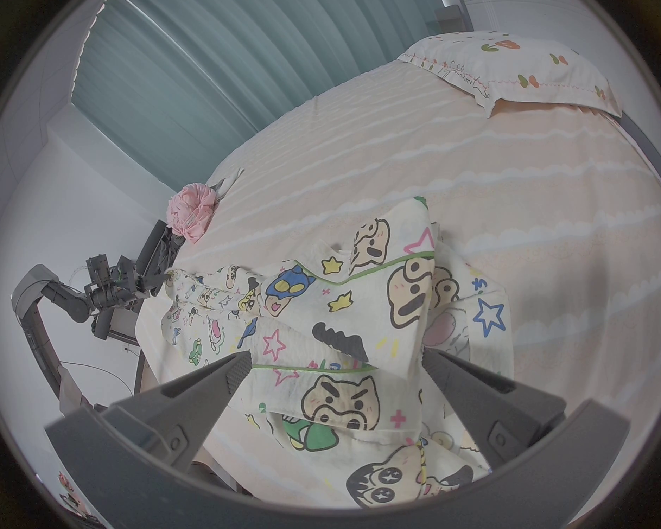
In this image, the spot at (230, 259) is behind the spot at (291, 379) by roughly twenty-one centimetres.
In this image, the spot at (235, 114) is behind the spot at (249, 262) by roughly eighty-six centimetres.
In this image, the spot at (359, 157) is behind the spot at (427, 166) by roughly eight centimetres.
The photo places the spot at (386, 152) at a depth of twenty-four centimetres.
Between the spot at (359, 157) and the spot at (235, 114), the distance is one hundred sixty-two centimetres.
